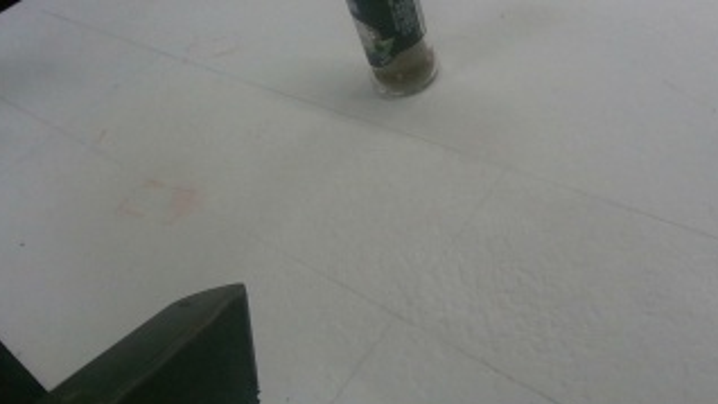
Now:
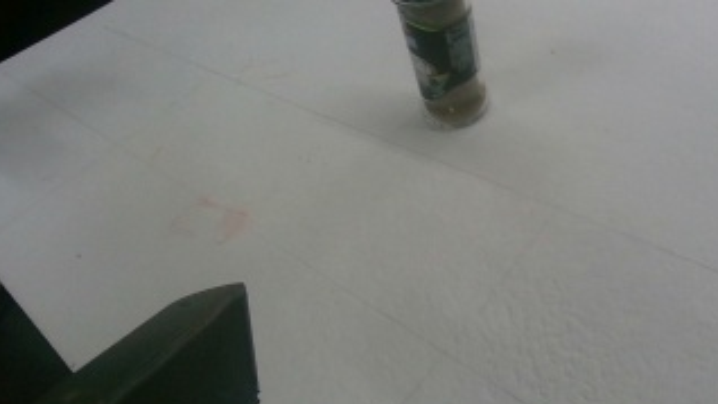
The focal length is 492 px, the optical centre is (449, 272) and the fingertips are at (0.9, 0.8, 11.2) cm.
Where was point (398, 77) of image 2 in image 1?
[346, 48]
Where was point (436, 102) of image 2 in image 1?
[384, 69]
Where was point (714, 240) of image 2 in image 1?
[661, 190]
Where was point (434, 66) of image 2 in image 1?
[378, 31]
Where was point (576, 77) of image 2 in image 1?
[526, 40]
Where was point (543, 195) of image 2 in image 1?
[493, 156]
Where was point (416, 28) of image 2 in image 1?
out of view
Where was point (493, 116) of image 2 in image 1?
[443, 81]
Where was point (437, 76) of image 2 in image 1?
[382, 41]
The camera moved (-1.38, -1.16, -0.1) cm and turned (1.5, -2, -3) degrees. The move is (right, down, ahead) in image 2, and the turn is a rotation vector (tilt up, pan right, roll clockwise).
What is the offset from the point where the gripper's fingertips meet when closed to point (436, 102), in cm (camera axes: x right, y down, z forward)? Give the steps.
In image 1: (384, 69)
Lens distortion: small
With the camera's turn undone = (384, 69) rotated by (-1.5, 2, 3) degrees = (412, 82)
Parallax in x = 412 - 436 = -24 px
Pixels from centre = 412 - 449 = -37 px
Depth = (focal length * move right - pixels from centre * move ahead) / parallax = (492 * (-1.38) - (-37) * (-0.1)) / (-24) = (-678.96 - 3.7) / (-24) = -682.66 / (-24) = 28.4 cm
Right of the camera = (x - centre x) * depth / focal length = (436 - 449) * 28.4 / 492 = -0.8 cm
Down from the camera = (y - centre y) * depth / focal length = (102 - 272) * 28.4 / 492 = -9.8 cm
Offset = (right, down, depth) - fingertips = (-0.8, -9.8, 28.4) - (0.9, 0.8, 11.2) = (-1.7, -10.6, 17.2) cm
Between the fingers? no
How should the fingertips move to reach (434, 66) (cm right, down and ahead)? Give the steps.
In image 1: (378, 31)
Lens distortion: small
With the camera's turn undone = (378, 31) rotated by (-1.5, 2, 3) degrees = (408, 45)
Parallax in x = 408 - 434 = -26 px
Pixels from centre = 408 - 449 = -41 px
Depth = (focal length * move right - pixels from centre * move ahead) / parallax = (492 * (-1.38) - (-41) * (-0.1)) / (-26) = (-678.96 - 4.1) / (-26) = -683.06 / (-26) = 26.3 cm
Right of the camera = (x - centre x) * depth / focal length = (434 - 449) * 26.3 / 492 = -0.8 cm
Down from the camera = (y - centre y) * depth / focal length = (66 - 272) * 26.3 / 492 = -11.0 cm
Offset = (right, down, depth) - fingertips = (-0.8, -11.0, 26.3) - (0.9, 0.8, 11.2) = (-1.7, -11.8, 15.1) cm
Between the fingers? no
